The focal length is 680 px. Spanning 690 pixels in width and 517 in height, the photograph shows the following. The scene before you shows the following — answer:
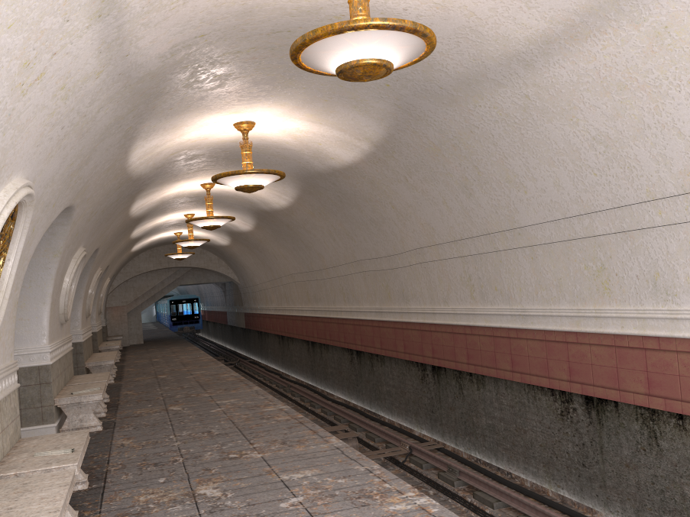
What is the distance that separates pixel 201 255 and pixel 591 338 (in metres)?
22.6

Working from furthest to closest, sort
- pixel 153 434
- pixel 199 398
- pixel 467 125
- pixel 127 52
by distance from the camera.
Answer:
pixel 199 398 → pixel 153 434 → pixel 467 125 → pixel 127 52

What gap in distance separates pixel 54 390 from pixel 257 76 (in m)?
5.15

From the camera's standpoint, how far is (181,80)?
663 cm

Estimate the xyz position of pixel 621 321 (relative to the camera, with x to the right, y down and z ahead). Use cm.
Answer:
(269, 61, 652)

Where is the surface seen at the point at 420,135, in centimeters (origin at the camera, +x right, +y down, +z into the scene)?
(91, -148, 818)

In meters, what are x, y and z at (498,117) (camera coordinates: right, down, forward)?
(1.55, -1.42, 6.84)

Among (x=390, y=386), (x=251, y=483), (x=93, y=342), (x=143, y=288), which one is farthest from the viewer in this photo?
(x=143, y=288)

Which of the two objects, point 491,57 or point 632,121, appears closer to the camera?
point 632,121

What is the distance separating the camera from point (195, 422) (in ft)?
30.2

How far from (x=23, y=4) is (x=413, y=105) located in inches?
196

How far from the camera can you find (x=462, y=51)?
242 inches

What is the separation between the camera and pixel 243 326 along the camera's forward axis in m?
29.7

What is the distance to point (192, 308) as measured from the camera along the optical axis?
45645 millimetres

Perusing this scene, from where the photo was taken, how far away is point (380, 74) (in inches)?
183

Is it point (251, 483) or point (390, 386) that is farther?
point (390, 386)

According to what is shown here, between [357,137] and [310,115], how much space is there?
28.8 inches

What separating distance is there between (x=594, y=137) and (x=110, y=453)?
612cm

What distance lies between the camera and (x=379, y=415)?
44.6 feet

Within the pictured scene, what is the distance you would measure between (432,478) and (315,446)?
8.87 feet

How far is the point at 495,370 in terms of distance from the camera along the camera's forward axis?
895 centimetres

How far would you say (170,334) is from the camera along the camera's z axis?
119 ft

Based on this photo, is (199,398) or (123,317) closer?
(199,398)
